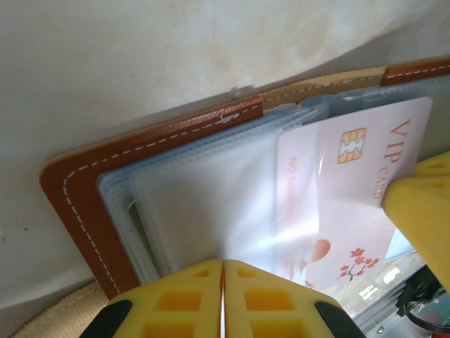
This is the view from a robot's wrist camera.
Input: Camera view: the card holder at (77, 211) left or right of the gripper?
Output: left
